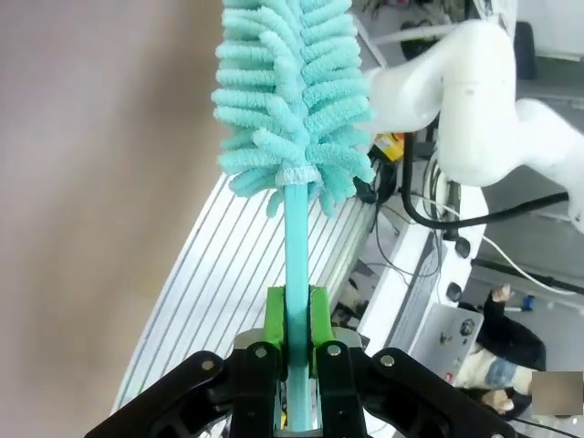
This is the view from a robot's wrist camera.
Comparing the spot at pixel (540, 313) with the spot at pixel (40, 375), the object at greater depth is the spot at pixel (540, 313).
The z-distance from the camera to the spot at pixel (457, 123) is sixteen inches.
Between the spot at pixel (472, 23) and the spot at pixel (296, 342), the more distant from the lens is the spot at pixel (472, 23).
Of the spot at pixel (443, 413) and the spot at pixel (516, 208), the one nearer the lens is the spot at pixel (443, 413).
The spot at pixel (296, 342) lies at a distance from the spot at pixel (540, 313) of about ninety-eight inches.
